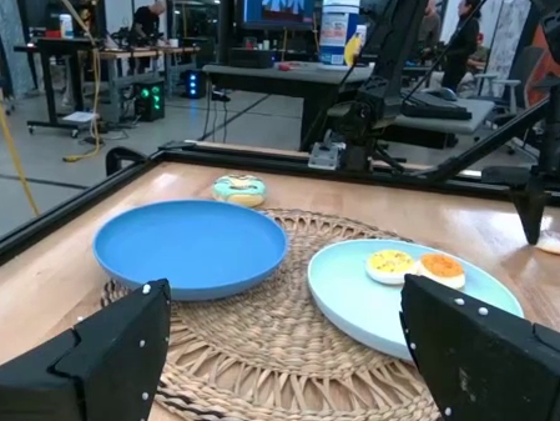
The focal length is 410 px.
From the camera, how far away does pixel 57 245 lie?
0.439 meters

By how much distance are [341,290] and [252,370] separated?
12.6cm

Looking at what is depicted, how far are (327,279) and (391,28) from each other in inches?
16.94

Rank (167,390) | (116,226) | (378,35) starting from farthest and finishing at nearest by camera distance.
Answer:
(378,35), (116,226), (167,390)

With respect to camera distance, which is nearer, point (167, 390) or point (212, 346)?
point (167, 390)

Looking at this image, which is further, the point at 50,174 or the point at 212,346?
the point at 50,174

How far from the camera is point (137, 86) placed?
162.08 inches

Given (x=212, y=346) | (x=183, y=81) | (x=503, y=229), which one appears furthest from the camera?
(x=183, y=81)

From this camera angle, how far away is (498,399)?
7.3 cm

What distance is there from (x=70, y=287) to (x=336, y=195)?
0.416 meters

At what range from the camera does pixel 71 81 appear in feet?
12.394

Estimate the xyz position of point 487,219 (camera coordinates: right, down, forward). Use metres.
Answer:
(0.299, 0.013, 0.612)

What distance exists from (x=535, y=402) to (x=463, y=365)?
1.7cm

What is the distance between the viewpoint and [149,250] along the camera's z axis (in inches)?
16.51

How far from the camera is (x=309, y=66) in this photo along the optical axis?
1246 millimetres

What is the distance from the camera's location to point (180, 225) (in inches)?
18.56

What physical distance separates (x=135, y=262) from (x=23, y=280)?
0.110 m

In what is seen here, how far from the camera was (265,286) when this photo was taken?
397mm

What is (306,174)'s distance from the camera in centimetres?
72.7

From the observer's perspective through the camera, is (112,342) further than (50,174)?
No

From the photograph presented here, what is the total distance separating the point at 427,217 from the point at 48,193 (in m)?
2.689

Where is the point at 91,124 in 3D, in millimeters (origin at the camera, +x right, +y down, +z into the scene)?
(-1797, -821, 3714)

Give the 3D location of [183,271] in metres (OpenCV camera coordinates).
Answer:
(-0.096, 0.061, 0.396)
